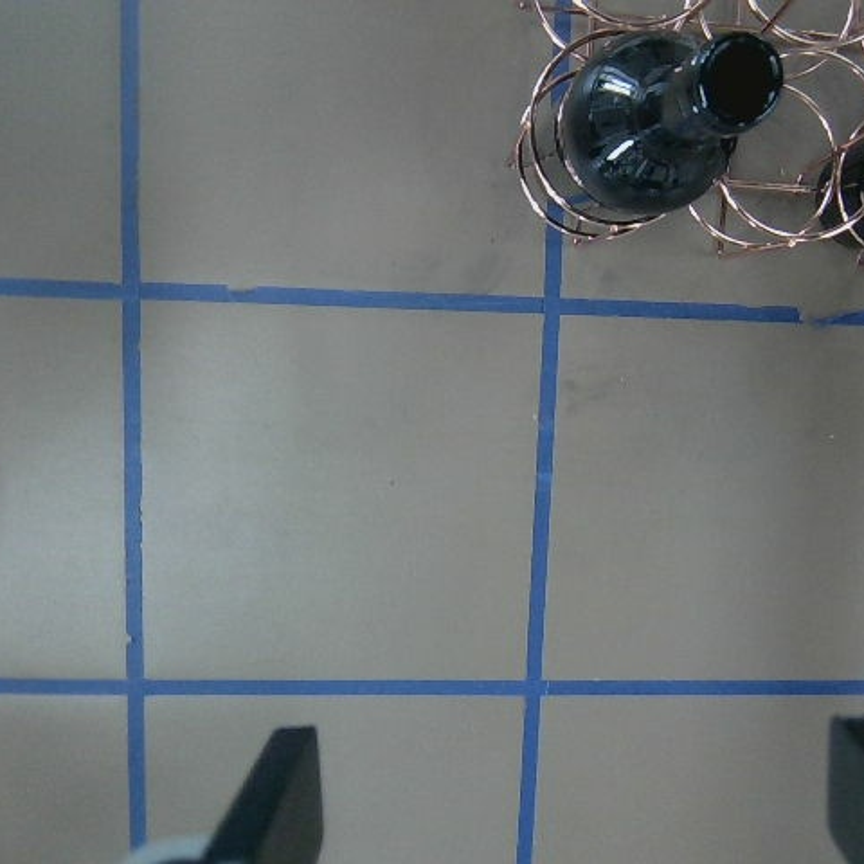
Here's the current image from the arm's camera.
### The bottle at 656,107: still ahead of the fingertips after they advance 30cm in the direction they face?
No.

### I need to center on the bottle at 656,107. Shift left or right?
Confirmed: right.

